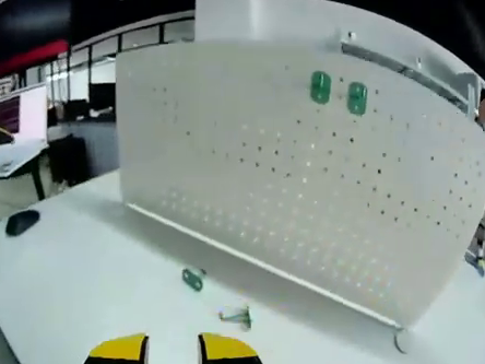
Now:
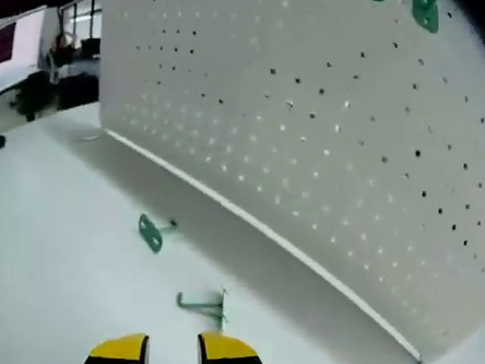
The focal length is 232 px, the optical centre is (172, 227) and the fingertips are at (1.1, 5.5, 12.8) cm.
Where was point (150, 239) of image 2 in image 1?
[192, 284]
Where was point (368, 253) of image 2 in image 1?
[346, 271]
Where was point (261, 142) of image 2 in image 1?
[253, 210]
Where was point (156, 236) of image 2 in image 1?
[198, 281]
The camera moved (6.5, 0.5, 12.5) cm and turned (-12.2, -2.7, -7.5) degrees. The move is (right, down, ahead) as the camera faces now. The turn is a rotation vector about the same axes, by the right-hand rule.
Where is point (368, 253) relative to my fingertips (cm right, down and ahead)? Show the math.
Same point in image 1: (346, 271)
Lens distortion: too large to triangulate
Depth ≈ 17.4 cm
Right of the camera ≈ 20.2 cm
Down from the camera ≈ 2.7 cm
Offset = (right, down, depth) - fingertips = (20.2, 2.7, 17.4) - (1.1, 5.5, 12.8) = (19.1, -2.8, 4.6) cm
Is that point where the fingertips would close? no
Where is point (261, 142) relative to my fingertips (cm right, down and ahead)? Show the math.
Same point in image 1: (253, 210)
Lens distortion: too large to triangulate
Depth ≈ 21.8 cm
Right of the camera ≈ 9.3 cm
Down from the camera ≈ -8.8 cm
Offset = (right, down, depth) - fingertips = (9.3, -8.8, 21.8) - (1.1, 5.5, 12.8) = (8.2, -14.3, 9.0) cm
Is that point where the fingertips would close? no
